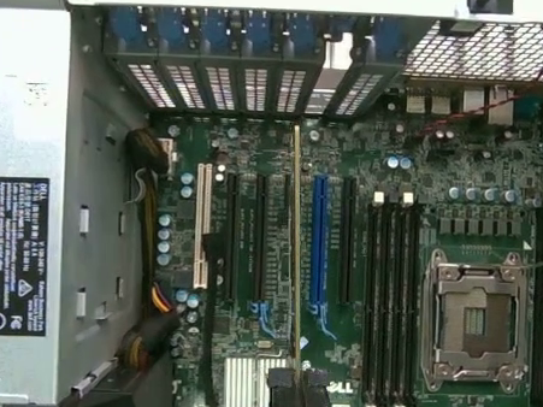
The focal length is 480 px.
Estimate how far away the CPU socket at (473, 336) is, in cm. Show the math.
Real size ≈ 8.3 cm
Edges: (473, 380), (474, 264)
Size in pixels = √((474 - 473)² + (380 - 264)²) = 116 px
Depth = focal length · real size / size in pixels = 480 · 8.3 / 116 = 34.3 cm
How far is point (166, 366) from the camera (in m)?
0.300
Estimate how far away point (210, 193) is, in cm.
32.6
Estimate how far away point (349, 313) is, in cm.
34.3
